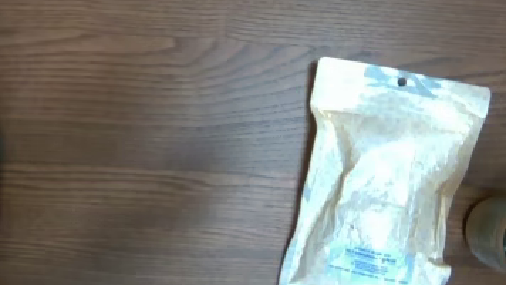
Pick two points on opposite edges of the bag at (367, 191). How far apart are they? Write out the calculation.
True size: about 13.3 cm
Endpoints: (306, 179), (448, 208)
Apparent size = sqrt((448 - 306)^2 + (208 - 179)^2) = 145 px
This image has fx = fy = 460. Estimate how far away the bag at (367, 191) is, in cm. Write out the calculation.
Distance from the camera = focal length * true size / apparent size = 460 * 13.3 / 145 = 42.2 cm
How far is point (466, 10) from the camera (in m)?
0.454
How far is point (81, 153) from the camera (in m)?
0.425
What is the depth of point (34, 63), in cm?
42.5
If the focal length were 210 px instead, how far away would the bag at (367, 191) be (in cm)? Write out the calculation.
Distance from the camera = focal length * true size / apparent size = 210 * 13.3 / 145 = 19.3 cm
